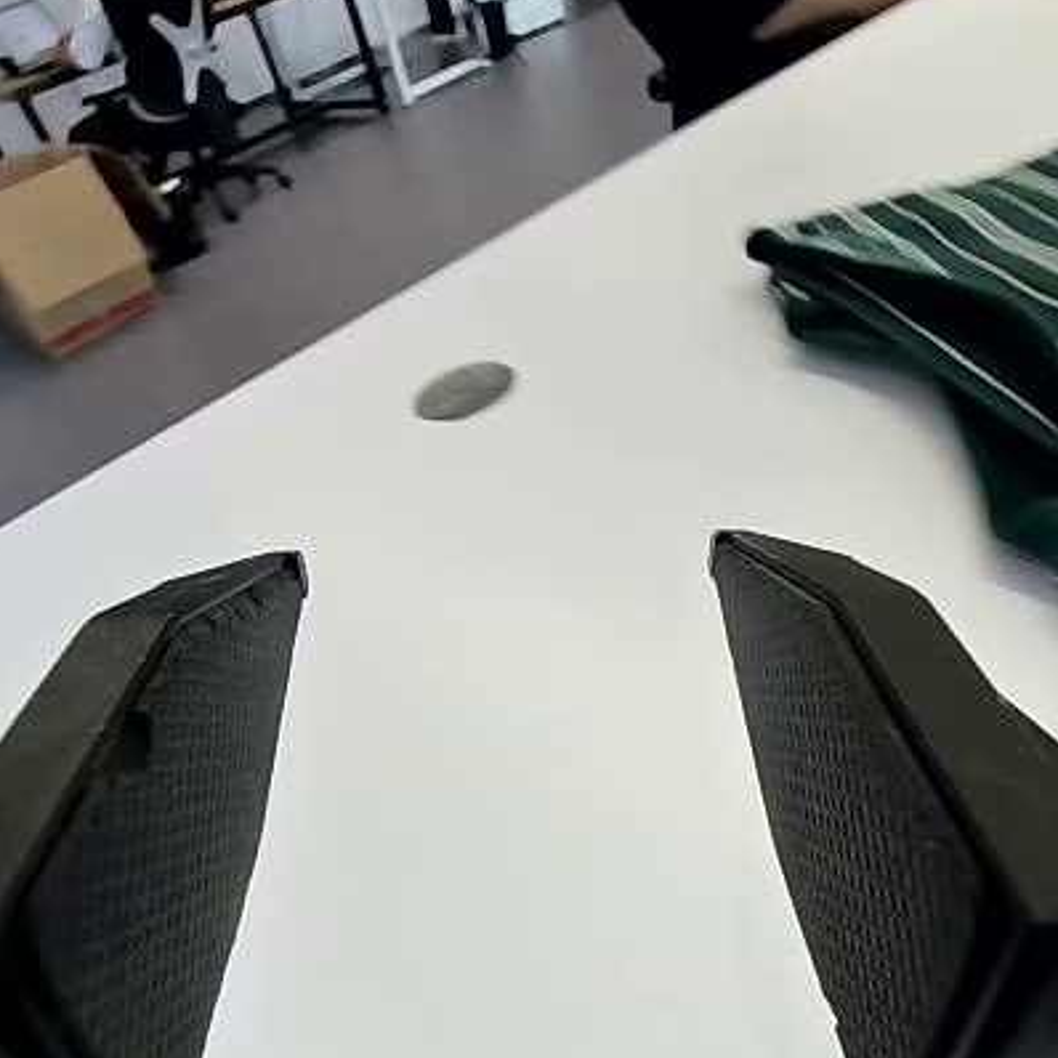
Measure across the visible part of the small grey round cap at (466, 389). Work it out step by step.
True size: about 5.7 cm
Edge pixels: (416, 411), (514, 370)
Size in pixels = sqrt((514 - 416)^2 + (411 - 370)^2) = 106 px
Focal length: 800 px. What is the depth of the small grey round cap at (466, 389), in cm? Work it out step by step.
Depth = focal length * true size / size in pixels = 800 * 5.7 / 106 = 43.0 cm
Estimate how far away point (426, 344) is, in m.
0.474
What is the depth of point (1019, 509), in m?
0.251
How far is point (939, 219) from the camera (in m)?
0.375
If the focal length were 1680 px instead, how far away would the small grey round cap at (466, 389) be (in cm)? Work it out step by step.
Depth = focal length * true size / size in pixels = 1680 * 5.7 / 106 = 90.3 cm
